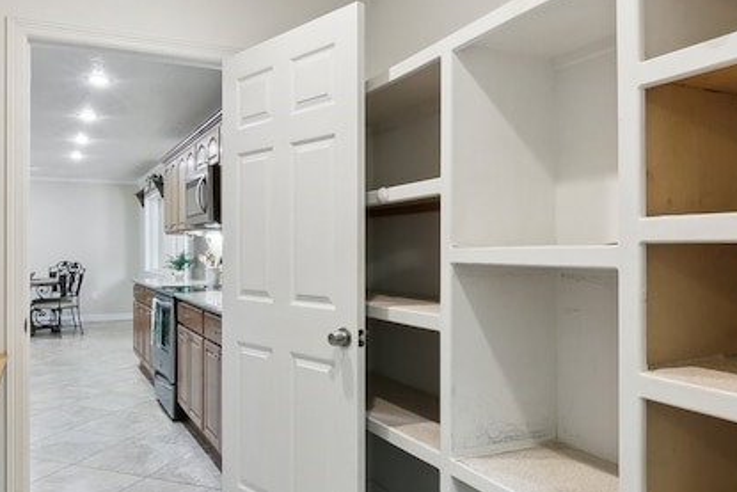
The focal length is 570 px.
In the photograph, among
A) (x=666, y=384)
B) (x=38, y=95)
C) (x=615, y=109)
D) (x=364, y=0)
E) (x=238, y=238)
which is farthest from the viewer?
(x=38, y=95)

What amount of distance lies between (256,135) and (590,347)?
1476 mm

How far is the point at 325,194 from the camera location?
210cm

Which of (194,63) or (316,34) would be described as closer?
(316,34)

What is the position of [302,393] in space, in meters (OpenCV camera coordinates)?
(-0.26, 0.57, 2.18)

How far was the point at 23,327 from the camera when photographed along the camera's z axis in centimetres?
220

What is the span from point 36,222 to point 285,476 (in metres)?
9.18

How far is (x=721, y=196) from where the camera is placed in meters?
1.37

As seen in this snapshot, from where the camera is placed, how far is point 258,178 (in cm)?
234

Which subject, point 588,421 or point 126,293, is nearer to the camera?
point 588,421

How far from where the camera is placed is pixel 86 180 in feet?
32.1

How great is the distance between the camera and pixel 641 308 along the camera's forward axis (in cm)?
122

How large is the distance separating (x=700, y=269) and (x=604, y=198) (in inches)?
18.9

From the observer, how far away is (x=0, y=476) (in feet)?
6.98

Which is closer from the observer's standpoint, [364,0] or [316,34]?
[316,34]

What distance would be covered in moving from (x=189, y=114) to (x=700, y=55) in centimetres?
487

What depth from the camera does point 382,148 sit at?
2.87 meters

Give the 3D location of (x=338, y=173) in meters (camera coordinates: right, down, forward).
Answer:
(-0.12, -0.26, 2.06)

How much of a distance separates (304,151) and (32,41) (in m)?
1.26

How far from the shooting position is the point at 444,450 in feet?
5.75

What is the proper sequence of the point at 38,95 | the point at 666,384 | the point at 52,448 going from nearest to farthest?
the point at 666,384
the point at 52,448
the point at 38,95

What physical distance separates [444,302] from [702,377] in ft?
2.41

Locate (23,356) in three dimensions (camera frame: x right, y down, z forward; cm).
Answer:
(-142, 45, 218)
